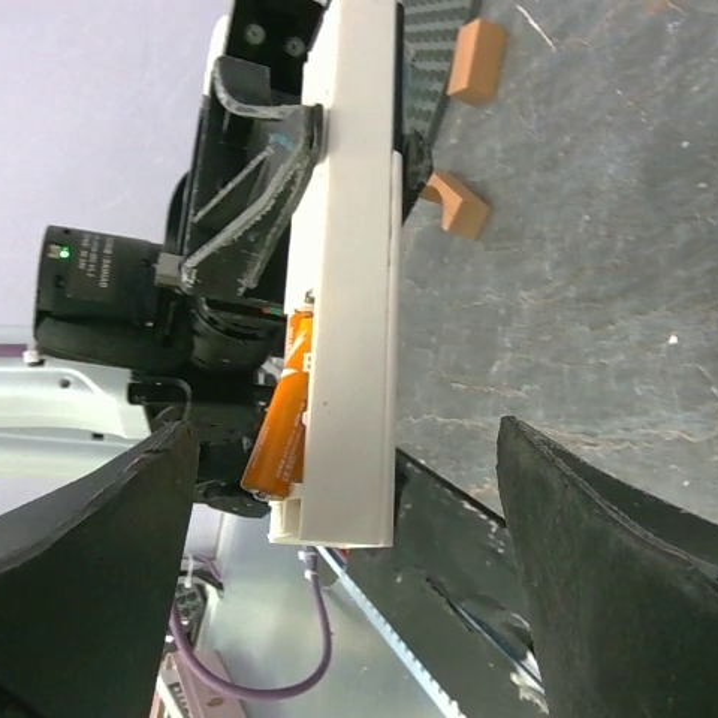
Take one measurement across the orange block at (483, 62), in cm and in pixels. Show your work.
Real size ≈ 3.4 cm
Opposite edges: (455, 57), (502, 66)
Size in pixels = sqrt((502 - 455)^2 + (66 - 57)^2) = 48 px
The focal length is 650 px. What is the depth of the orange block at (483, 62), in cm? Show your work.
Depth = focal length * real size / size in pixels = 650 * 3.4 / 48 = 46.0 cm
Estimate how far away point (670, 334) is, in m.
0.30
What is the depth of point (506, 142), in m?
0.44
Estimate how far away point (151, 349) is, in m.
0.33
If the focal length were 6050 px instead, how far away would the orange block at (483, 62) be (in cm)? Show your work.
Depth = focal length * real size / size in pixels = 6050 * 3.4 / 48 = 428.5 cm
